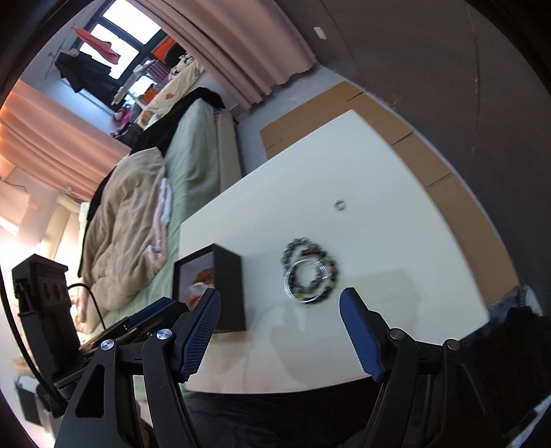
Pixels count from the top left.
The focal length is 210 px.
How far away from the viewer does pixel (318, 316) sit?
That's 22.2 centimeters.
How far away from the viewer does pixel (398, 224) sit?
Around 20.6 centimeters.
Which is the closer of the two, pixel (200, 344) or pixel (240, 252)?
Pretty sure it's pixel (200, 344).
Distance from pixel (331, 316) to pixel (225, 346)?
They're about 16.6 centimeters apart.
How much farther into the scene does pixel (183, 235) lie than pixel (331, 316)?
It's 23.3 centimeters deeper.
Give me the depth of pixel (225, 346).
Roughly 27.4 centimeters.
